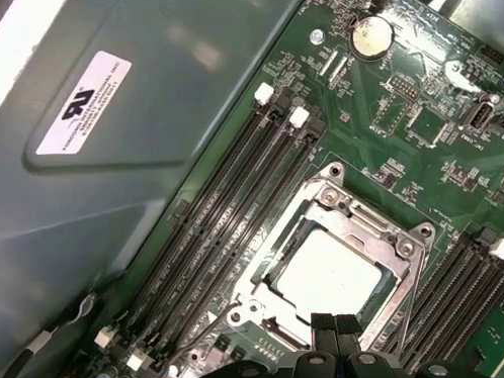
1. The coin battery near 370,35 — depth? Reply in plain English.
19.9 centimetres from the camera.
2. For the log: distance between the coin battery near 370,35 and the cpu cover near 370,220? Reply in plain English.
It's about 9.2 centimetres.
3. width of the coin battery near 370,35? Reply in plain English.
About 2.2 centimetres, judging by the image.
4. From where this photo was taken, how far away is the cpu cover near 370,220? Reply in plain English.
Maybe 20.1 centimetres.
